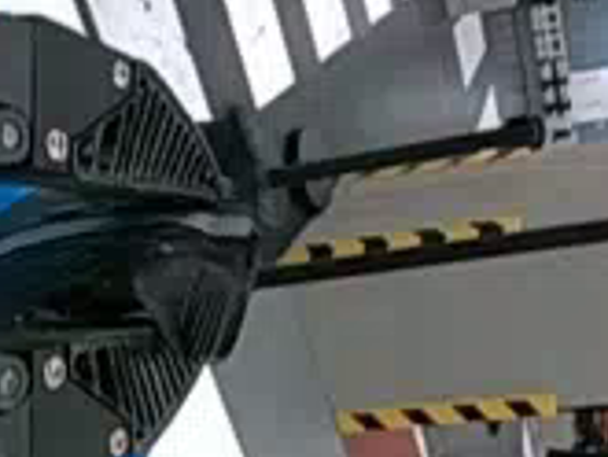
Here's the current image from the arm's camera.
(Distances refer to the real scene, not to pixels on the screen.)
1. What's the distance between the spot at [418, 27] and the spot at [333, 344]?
9.9 ft
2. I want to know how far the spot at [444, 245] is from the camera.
5.5 ft
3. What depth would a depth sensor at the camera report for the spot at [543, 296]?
8.1 ft
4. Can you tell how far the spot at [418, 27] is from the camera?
17.0 ft
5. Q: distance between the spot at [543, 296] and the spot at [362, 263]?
3.2 ft
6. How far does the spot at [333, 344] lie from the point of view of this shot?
9.0 ft
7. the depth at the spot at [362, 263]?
5.7 ft
